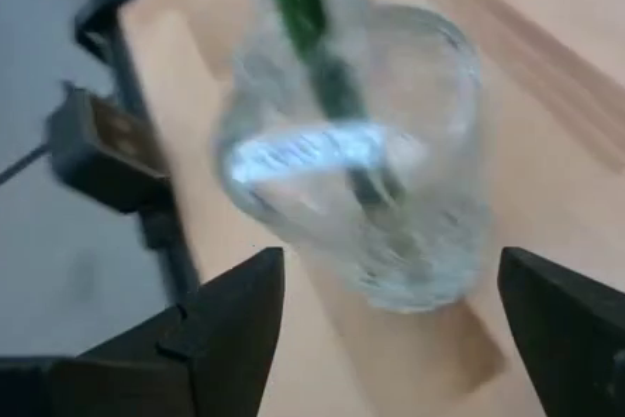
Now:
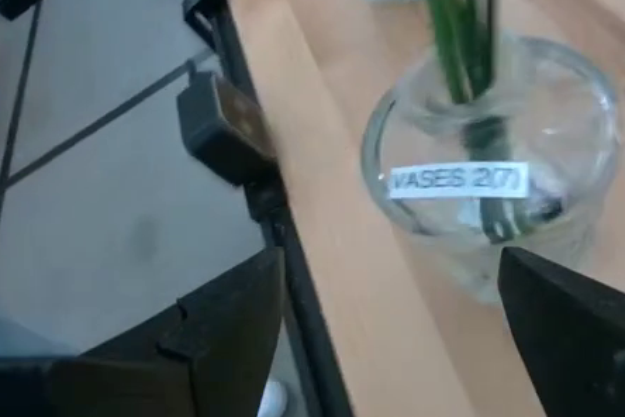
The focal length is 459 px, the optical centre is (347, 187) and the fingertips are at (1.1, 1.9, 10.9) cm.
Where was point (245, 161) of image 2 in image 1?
[136, 185]
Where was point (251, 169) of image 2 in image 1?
[144, 194]
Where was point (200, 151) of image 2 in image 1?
[74, 178]
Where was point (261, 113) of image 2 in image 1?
[153, 133]
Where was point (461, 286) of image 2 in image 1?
[361, 296]
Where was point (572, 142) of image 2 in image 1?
[434, 107]
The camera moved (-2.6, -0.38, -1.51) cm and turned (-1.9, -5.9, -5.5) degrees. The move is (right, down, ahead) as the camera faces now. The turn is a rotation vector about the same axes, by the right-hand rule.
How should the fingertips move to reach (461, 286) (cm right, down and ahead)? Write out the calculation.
Same point in image 1: (361, 296)
Lens distortion: small
Without the rotation = (361, 296) rotated by (1.9, 5.9, 5.5) degrees = (398, 284)
Shift in x = 398 - 461 = -63 px
Pixels from centre = 398 - 347 = 51 px
Depth = (focal length * move right - pixels from centre * move ahead) / shift = (459 * (-2.6) - 51 * (-1.51)) / (-63) = (-1193.4 - (-77.01)) / (-63) = -1116.39 / (-63) = 17.7 cm
Right of the camera = (x - centre x) * depth / focal length = (461 - 347) * 17.7 / 459 = 4.4 cm
Down from the camera = (y - centre y) * depth / focal length = (286 - 187) * 17.7 / 459 = 3.8 cm
Offset = (right, down, depth) - fingertips = (4.4, 3.8, 17.7) - (1.1, 1.9, 10.9) = (3.3, 1.9, 6.8) cm
If I closed now, would that point be between the fingertips? no
